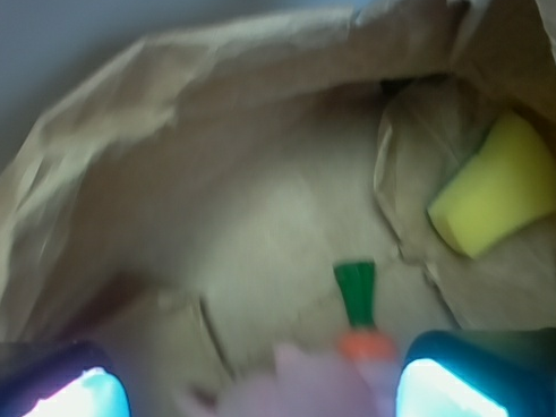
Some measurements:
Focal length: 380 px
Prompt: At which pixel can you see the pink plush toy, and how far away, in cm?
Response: column 300, row 410, 13 centimeters

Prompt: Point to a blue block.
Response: No blue block in view

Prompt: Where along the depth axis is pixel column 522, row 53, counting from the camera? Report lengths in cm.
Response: 12

